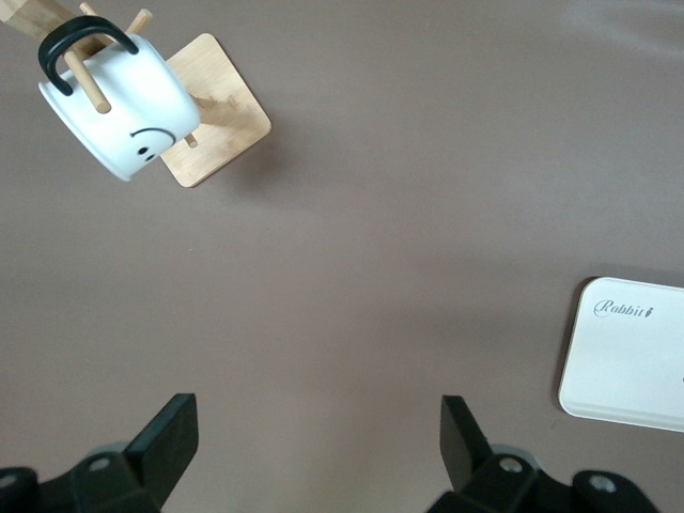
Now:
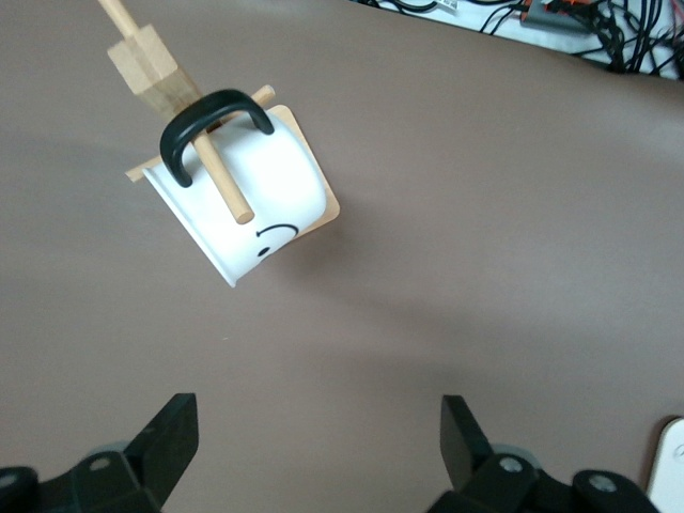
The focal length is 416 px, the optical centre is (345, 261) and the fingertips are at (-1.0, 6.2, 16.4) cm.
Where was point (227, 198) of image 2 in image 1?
[90, 96]
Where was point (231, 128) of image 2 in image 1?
[108, 51]
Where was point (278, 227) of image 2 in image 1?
[150, 130]
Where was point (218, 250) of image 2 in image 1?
[102, 149]
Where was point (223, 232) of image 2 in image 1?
[102, 133]
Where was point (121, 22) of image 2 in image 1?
out of view
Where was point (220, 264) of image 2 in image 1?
[108, 162]
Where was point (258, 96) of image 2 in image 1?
[136, 23]
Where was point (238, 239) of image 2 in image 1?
[116, 140]
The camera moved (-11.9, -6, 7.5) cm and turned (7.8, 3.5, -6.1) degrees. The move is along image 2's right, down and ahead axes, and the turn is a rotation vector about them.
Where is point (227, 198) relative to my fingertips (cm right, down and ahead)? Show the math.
Same point in image 1: (90, 96)
Lens distortion: small
Without the rotation = (90, 96) rotated by (-7.8, -3.5, 6.1) degrees = (83, 127)
Disparity in x = 83 - 227 = -144 px
Pixels from centre = 83 - 345 = -262 px
Depth = (focal length × move right - pixels from centre × move ahead) / disparity = (416 × (-11.9) - (-262) × 7.5) / (-144) = (-4950.4 - (-1965)) / (-144) = -2985.4 / (-144) = 20.7 cm
Right of the camera = (x - centre x) × depth / focal length = (227 - 345) × 20.7 / 416 = -5.9 cm
Down from the camera = (y - centre y) × depth / focal length = (198 - 261) × 20.7 / 416 = -3.1 cm
Offset = (right, down, depth) - fingertips = (-5.9, -3.1, 20.7) - (-1.0, 6.2, 16.4) = (-4.9, -9.3, 4.3) cm
Would the fingertips close on that exact spot? no
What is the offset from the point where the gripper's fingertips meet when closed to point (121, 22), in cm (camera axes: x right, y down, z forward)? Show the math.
Same point in image 1: out of view, so can't triangulate
Depth ≈ 21.3 cm
Right of the camera ≈ -11.6 cm
Down from the camera ≈ -12.4 cm
Offset = (right, down, depth) - fingertips = (-11.6, -12.4, 21.3) - (-1.0, 6.2, 16.4) = (-10.6, -18.6, 4.9) cm
Would the fingertips close on that exact spot? no
